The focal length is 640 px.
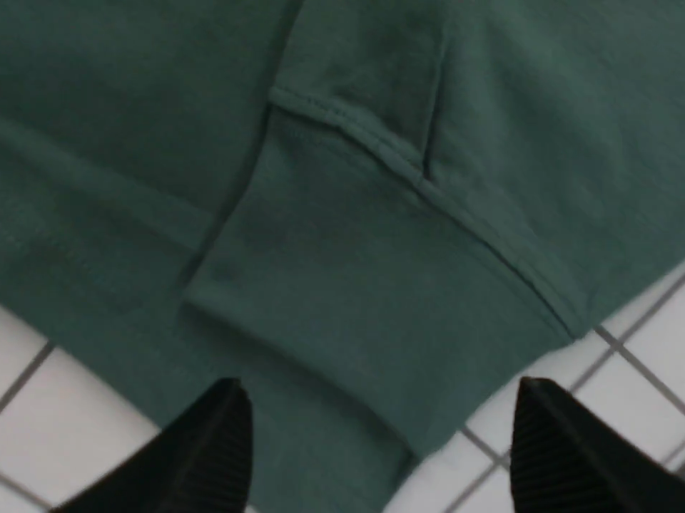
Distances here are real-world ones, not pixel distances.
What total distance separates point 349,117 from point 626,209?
8.3 centimetres

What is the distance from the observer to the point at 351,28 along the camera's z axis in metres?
0.167

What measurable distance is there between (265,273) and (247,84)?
0.052 metres

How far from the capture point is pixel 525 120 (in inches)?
6.84

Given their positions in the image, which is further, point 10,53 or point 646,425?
point 646,425

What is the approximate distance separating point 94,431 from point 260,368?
50 millimetres

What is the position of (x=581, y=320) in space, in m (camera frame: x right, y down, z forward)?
(0.071, 0.019, 0.188)

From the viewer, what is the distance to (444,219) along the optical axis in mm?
178

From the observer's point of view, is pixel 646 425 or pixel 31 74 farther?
pixel 646 425

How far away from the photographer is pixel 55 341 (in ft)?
0.591

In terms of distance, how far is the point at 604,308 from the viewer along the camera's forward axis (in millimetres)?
188

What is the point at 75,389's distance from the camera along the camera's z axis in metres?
0.186

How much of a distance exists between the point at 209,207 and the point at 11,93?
0.055 meters

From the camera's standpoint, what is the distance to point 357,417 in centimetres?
20.0

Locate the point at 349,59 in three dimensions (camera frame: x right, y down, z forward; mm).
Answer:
(2, -51, 169)

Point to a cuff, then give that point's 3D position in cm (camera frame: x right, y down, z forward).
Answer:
(353, 313), at (0.3, 1.7, 18.5)

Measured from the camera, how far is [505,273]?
0.594ft
